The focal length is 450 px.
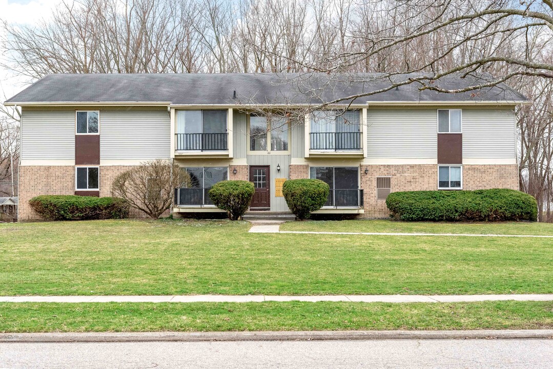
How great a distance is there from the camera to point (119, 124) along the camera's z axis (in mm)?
21719

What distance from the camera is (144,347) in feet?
17.8

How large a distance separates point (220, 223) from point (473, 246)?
31.0 feet

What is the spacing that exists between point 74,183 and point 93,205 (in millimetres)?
2232

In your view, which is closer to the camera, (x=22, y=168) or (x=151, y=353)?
(x=151, y=353)

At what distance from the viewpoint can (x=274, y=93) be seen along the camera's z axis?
22.1 meters

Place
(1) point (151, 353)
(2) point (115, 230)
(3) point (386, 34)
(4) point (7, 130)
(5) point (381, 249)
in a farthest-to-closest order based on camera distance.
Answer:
(4) point (7, 130), (2) point (115, 230), (5) point (381, 249), (3) point (386, 34), (1) point (151, 353)

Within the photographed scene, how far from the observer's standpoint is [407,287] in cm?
849

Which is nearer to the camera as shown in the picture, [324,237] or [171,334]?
[171,334]

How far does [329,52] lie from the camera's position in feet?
29.2

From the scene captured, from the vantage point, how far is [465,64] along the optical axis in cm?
795

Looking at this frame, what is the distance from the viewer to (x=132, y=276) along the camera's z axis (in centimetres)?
930

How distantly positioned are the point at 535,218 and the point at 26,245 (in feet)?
64.9

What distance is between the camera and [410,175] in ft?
71.0

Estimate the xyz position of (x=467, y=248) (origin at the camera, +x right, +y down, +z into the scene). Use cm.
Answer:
(548, 185, 1290)

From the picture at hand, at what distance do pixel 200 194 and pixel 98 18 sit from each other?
827 inches

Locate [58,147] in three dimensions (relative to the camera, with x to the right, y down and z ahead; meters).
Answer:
(-10.49, -1.78, 21.53)

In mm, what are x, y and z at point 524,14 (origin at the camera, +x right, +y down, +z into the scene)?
(4132, -2845, 7484)

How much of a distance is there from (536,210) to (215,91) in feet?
52.4

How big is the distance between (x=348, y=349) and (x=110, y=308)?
369cm

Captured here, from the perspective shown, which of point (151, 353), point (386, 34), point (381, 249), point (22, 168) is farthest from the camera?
point (22, 168)

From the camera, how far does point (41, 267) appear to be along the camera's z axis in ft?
33.1

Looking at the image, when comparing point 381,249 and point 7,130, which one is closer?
point 381,249
